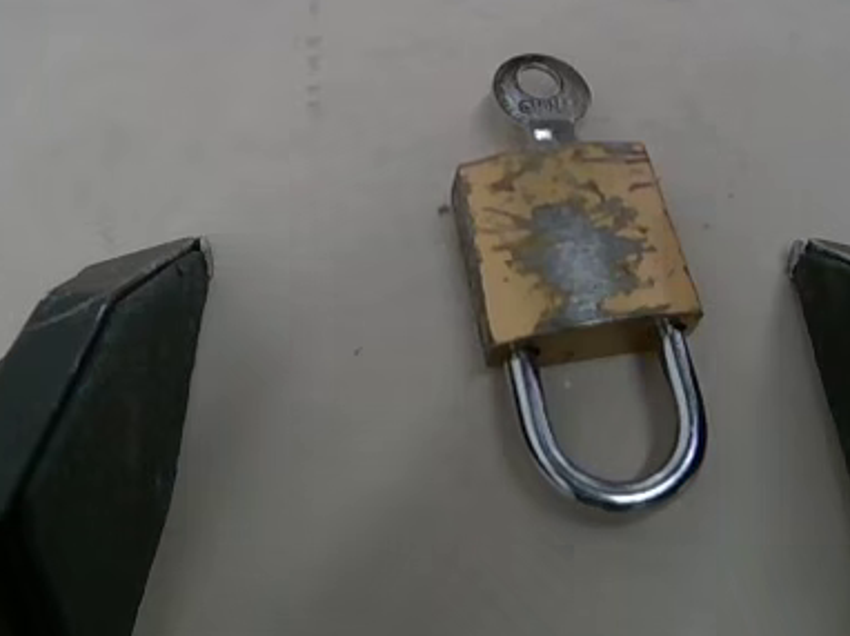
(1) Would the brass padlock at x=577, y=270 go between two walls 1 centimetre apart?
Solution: no
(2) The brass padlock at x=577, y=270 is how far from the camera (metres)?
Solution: 0.095
